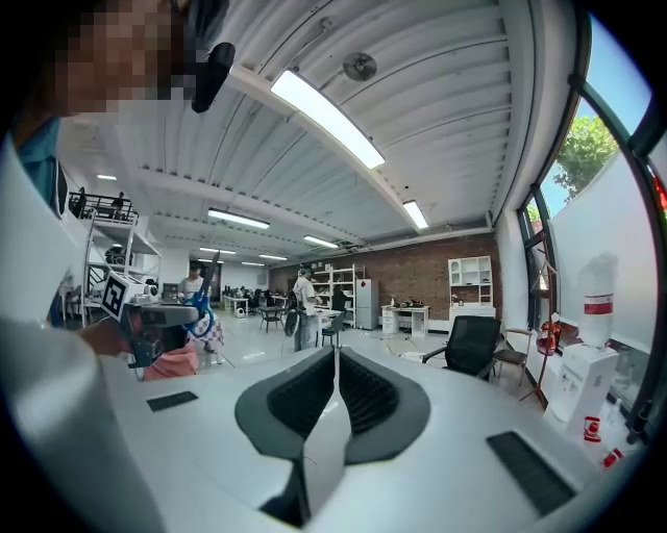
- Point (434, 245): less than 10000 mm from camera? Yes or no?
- Yes.
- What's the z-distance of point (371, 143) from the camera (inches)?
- Looks like 52.7 in.
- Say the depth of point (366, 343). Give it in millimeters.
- Roughly 4011 mm.
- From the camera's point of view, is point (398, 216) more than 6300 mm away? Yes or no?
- No.
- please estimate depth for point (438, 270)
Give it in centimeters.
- Around 447.4 cm.
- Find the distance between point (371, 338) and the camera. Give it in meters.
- It's about 4.323 m away.
